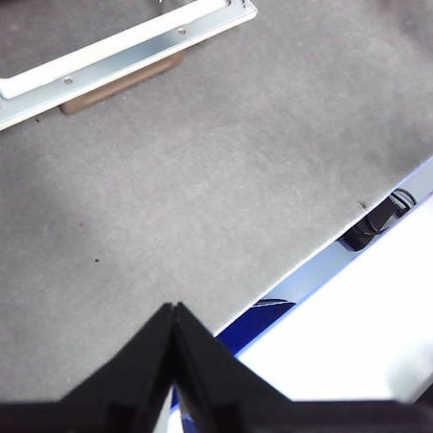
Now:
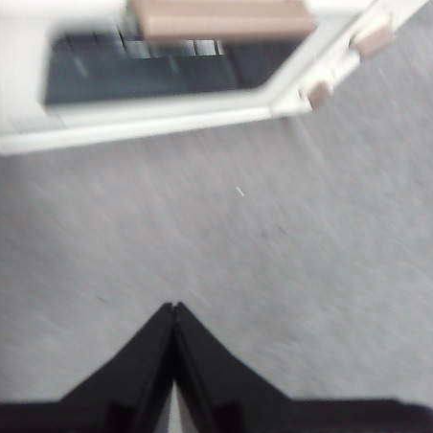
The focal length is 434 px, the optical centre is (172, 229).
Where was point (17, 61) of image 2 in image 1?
out of view
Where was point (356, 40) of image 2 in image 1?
out of view
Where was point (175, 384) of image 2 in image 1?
on the gripper
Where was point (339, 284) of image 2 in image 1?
[282, 65]
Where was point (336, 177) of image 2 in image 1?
out of view
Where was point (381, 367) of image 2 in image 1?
[339, 129]
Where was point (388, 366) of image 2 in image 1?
[346, 127]
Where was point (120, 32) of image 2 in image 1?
out of view
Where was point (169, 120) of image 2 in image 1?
out of view
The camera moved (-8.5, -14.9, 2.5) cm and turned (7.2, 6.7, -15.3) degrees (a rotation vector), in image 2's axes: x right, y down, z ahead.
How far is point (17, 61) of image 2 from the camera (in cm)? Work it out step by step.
Match in image 1: out of view, so can't triangulate
Depth ~ 27.2 cm
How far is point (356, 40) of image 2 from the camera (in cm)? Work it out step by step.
Match in image 1: out of view, so can't triangulate
Depth ~ 38.7 cm
